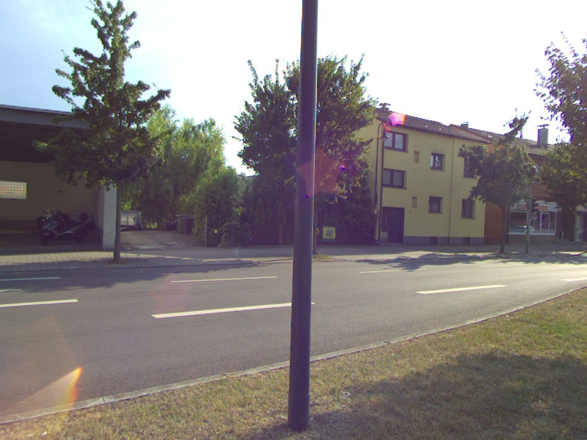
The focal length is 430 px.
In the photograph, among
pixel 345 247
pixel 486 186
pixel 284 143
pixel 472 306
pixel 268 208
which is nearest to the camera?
pixel 472 306

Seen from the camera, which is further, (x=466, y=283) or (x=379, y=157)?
(x=379, y=157)

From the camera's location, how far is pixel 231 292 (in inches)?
331

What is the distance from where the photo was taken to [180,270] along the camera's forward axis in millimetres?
11840

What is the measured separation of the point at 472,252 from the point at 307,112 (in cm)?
2206

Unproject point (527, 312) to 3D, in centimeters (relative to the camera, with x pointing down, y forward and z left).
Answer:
(137, 682, -359)

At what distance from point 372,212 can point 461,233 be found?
8.97 metres

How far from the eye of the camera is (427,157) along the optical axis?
28.3 metres

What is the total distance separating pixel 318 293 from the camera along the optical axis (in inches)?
338

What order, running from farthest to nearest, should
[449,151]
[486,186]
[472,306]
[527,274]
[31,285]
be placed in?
[449,151] > [486,186] > [527,274] > [31,285] > [472,306]

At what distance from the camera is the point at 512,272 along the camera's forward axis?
44.5ft

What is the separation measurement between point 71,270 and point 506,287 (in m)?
10.8

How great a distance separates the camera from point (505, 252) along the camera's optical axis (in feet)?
76.2

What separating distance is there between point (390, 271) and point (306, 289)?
4541 mm

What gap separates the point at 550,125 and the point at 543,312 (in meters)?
3.25

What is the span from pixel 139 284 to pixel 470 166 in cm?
2197

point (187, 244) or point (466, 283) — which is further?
point (187, 244)

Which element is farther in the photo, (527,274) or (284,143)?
(284,143)

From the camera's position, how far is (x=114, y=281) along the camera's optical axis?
9431 mm

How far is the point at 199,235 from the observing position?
76.0ft

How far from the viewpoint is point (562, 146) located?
7681 millimetres

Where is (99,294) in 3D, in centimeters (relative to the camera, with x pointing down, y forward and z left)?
(135, 783, 366)

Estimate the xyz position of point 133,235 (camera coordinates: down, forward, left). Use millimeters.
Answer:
(728, 20086, 7701)
